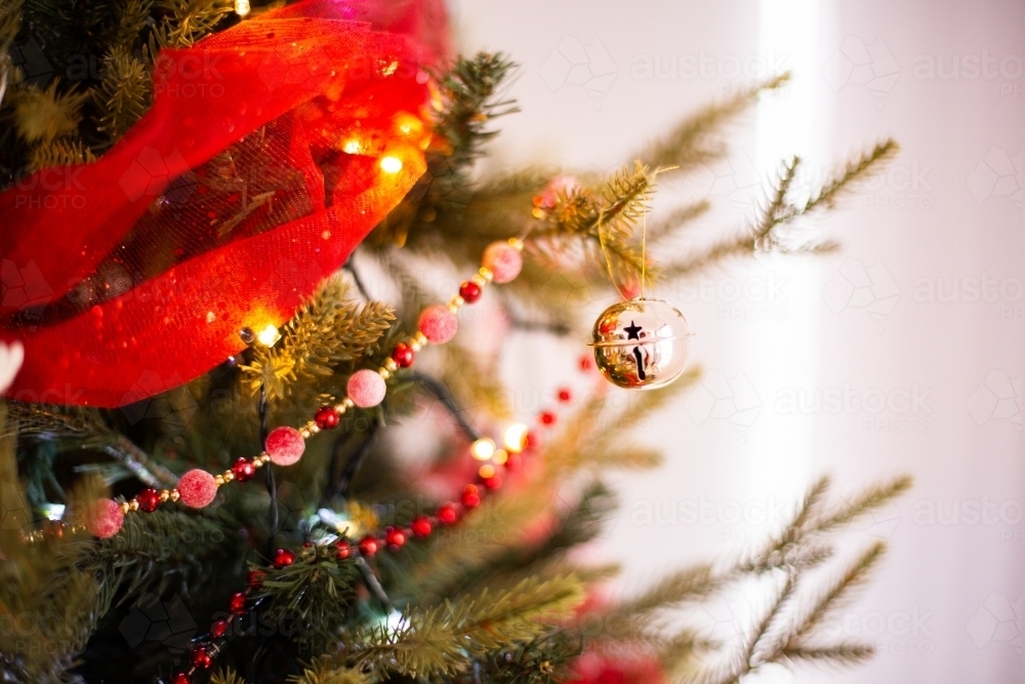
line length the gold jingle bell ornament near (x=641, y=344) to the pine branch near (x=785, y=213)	0.094 meters.
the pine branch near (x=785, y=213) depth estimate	0.439 meters.
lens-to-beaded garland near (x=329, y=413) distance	0.391 meters.
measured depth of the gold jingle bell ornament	0.409 meters.
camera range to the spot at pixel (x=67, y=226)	0.344 meters.
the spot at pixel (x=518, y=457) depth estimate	0.462 meters.
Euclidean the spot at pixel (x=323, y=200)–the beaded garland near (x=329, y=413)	0.084 meters.
